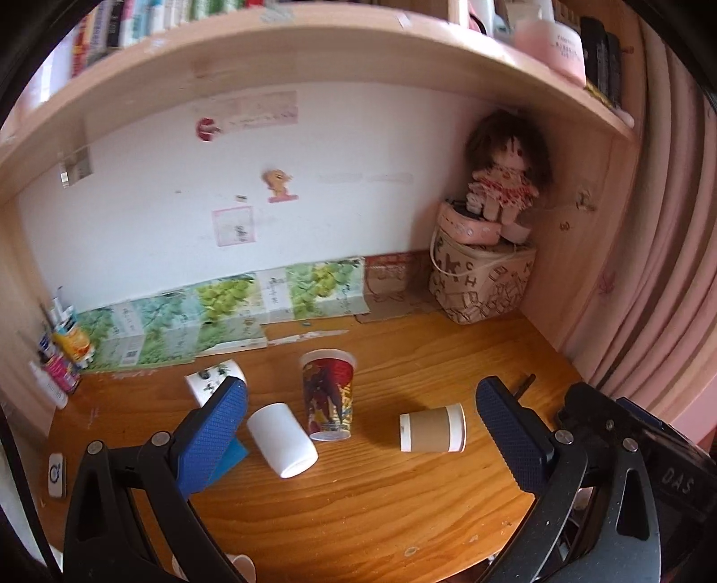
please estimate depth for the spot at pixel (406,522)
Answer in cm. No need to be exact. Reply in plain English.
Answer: The distance from the camera to the spot at pixel (406,522) is 25 centimeters.
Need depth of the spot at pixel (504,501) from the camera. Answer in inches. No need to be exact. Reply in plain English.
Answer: Relative to the camera, the spot at pixel (504,501) sits at a depth of 10 inches.
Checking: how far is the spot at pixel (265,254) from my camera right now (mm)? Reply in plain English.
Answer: Along the camera's viewing axis, the spot at pixel (265,254) is 476 millimeters out.
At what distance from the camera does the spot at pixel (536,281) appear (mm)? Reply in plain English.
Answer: The spot at pixel (536,281) has a depth from the camera of 496 millimeters.
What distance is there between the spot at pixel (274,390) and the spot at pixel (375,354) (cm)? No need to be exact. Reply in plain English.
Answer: Measured point to point, the spot at pixel (274,390) and the spot at pixel (375,354) are 18 centimeters apart.
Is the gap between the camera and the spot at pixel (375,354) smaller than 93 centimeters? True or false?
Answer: true
